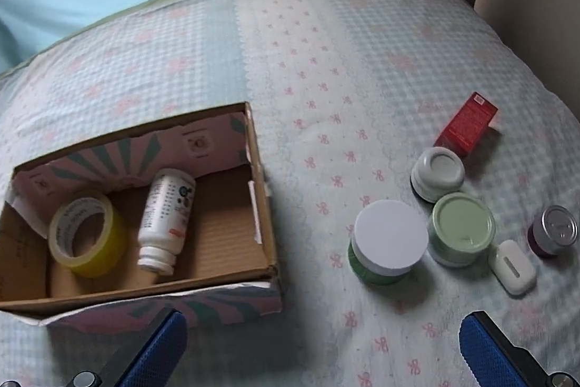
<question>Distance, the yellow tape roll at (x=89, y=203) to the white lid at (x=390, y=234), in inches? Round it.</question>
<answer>13 inches</answer>
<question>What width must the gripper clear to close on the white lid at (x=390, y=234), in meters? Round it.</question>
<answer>0.07 meters</answer>
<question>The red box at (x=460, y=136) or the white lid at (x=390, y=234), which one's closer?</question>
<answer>the white lid</answer>
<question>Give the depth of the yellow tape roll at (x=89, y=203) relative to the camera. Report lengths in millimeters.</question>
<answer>309 millimeters</answer>
